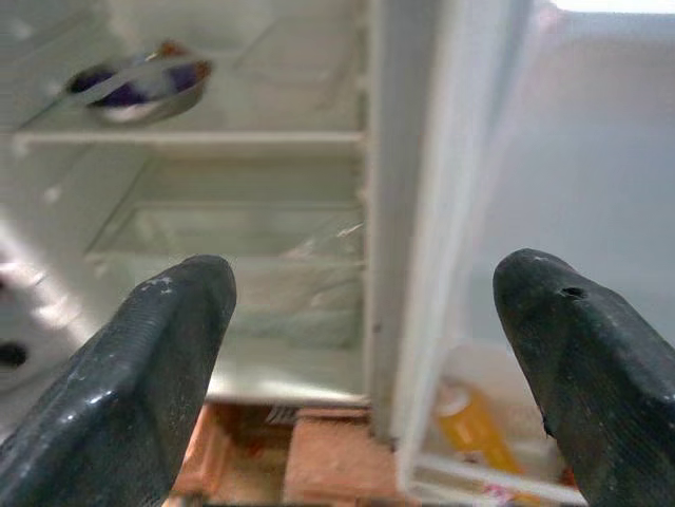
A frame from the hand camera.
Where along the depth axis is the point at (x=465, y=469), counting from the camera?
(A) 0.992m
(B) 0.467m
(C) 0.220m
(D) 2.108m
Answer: B
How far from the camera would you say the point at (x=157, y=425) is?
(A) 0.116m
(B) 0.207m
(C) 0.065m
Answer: C
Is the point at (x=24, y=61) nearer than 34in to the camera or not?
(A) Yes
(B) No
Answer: A
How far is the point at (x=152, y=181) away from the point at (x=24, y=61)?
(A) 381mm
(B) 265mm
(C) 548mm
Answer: B
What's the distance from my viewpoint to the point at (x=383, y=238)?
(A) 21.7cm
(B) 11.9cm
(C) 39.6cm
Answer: C
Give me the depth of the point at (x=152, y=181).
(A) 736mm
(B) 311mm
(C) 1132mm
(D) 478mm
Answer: A
